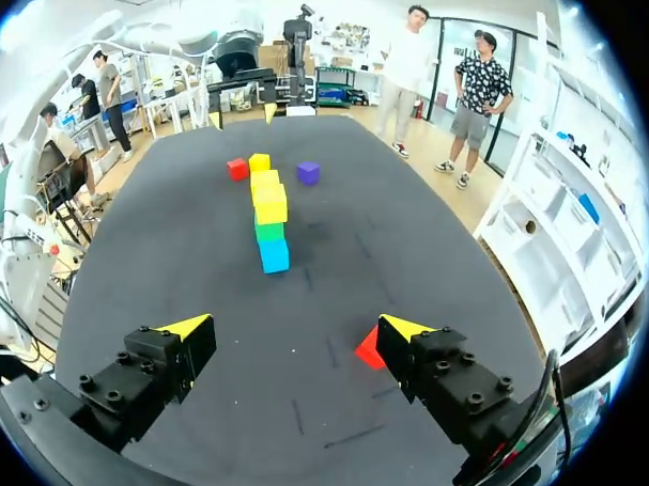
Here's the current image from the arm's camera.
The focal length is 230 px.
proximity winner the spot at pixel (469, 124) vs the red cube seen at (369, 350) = the red cube seen at (369, 350)
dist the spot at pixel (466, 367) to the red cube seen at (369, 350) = 0.136 metres
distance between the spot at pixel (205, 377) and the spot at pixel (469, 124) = 2.222 metres
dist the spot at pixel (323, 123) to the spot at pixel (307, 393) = 0.692 metres
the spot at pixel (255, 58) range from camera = 0.276 metres
